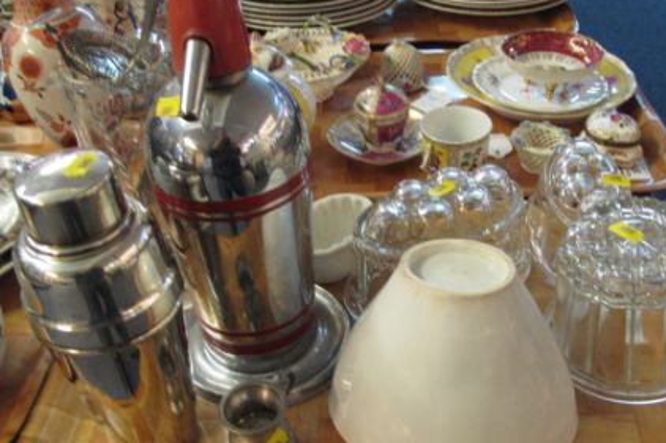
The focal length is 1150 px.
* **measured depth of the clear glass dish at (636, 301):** 32.0 inches
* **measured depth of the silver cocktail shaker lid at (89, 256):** 27.5 inches
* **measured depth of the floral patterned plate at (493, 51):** 51.2 inches
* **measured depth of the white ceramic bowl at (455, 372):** 28.9 inches
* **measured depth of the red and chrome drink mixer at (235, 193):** 29.5 inches
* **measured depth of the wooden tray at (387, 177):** 43.0 inches
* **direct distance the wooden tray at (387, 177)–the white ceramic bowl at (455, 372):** 15.1 inches
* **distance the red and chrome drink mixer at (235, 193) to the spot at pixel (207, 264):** 2.7 inches
